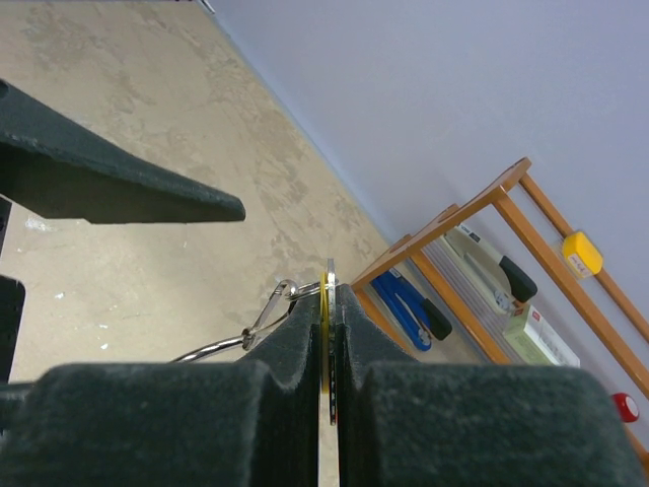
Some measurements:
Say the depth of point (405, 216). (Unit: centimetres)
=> 73.8
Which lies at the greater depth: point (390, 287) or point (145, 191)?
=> point (390, 287)
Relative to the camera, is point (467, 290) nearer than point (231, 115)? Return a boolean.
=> True
